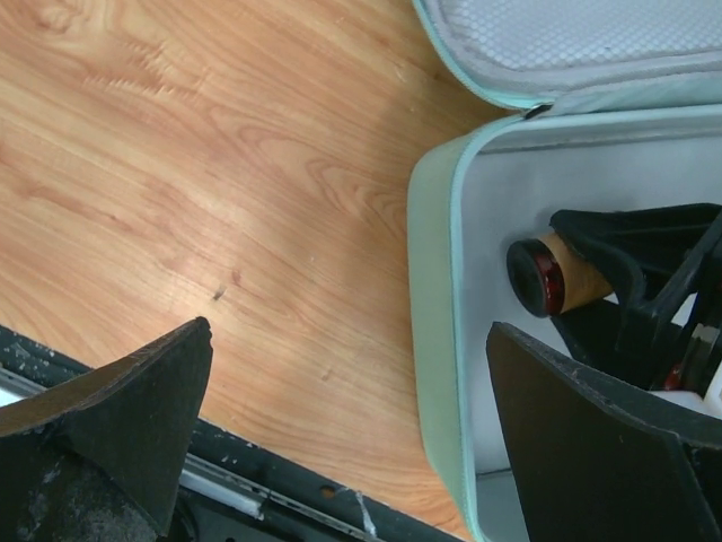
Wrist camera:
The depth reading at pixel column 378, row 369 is 30.8 cm.
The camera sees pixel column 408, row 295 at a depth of 30.4 cm.
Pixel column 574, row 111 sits 22.2 cm from the camera.
